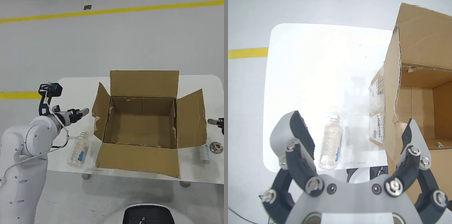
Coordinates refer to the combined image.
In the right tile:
The real-world length of the bottle at pixel [330, 143] comes to approximately 18.4 cm.
The true width of the bottle at pixel [330, 143] is 6.7 cm.
